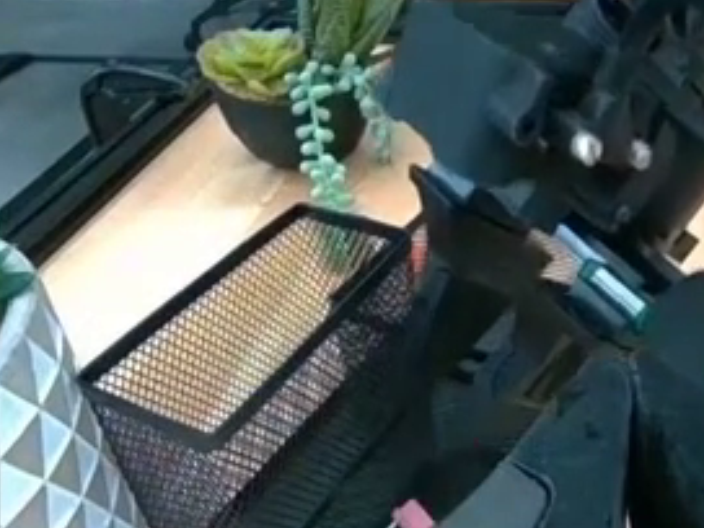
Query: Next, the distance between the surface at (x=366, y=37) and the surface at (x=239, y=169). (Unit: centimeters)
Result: 11.9 cm
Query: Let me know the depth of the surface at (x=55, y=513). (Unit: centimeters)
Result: 24.6 cm
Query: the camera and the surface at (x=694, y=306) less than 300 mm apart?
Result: yes
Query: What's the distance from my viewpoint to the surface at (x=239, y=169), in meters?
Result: 0.561 m
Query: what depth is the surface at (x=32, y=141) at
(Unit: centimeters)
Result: 253.1 cm
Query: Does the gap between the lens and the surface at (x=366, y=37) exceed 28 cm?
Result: yes
